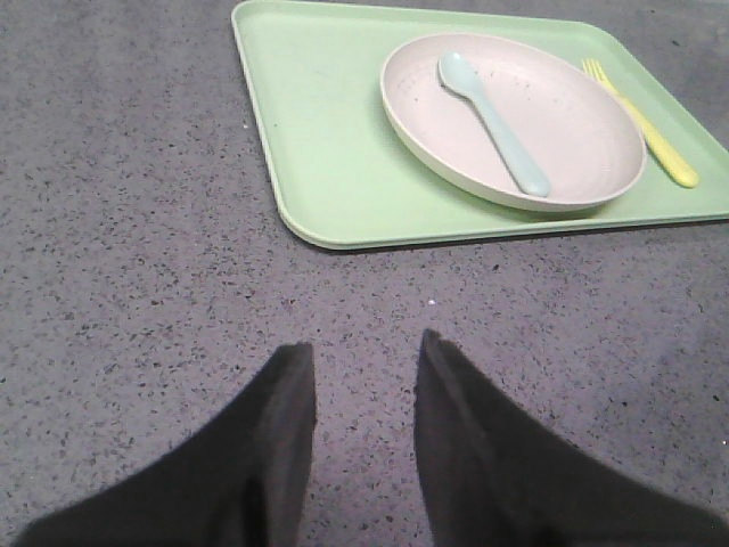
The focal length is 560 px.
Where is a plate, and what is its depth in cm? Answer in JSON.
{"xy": [575, 130], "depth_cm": 44.4}
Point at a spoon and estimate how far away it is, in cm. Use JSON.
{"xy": [459, 76], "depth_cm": 44.6}
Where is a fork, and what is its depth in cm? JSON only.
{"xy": [666, 154], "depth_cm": 44.2}
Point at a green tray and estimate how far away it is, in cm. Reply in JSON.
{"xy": [353, 188], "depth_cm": 35.5}
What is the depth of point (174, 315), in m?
0.273
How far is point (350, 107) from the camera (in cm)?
41.1
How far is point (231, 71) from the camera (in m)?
0.414
